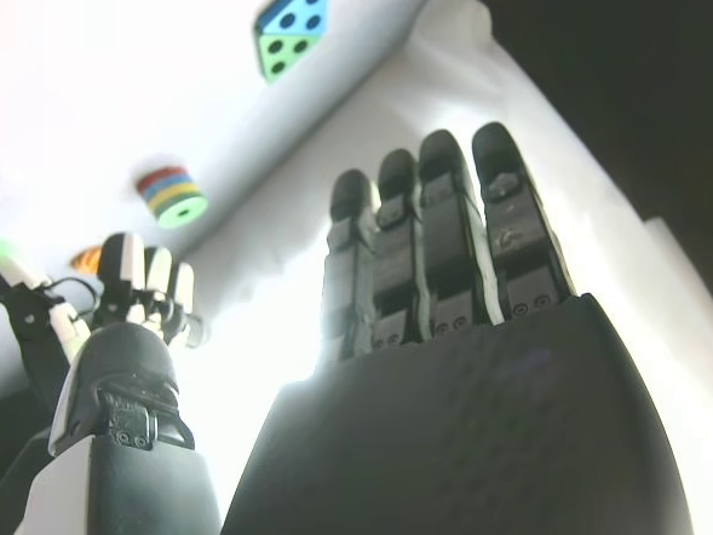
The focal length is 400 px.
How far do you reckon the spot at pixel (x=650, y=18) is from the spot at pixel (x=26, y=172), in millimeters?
Approximately 454 millimeters
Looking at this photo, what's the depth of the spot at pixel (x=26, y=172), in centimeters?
Approximately 25.6 centimeters
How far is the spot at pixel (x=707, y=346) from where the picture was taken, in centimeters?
Approximately 29.0 centimeters
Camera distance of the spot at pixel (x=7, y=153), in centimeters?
Approximately 23.5 centimeters
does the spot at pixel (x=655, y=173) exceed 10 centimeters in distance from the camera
Yes
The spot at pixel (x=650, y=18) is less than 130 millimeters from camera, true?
No
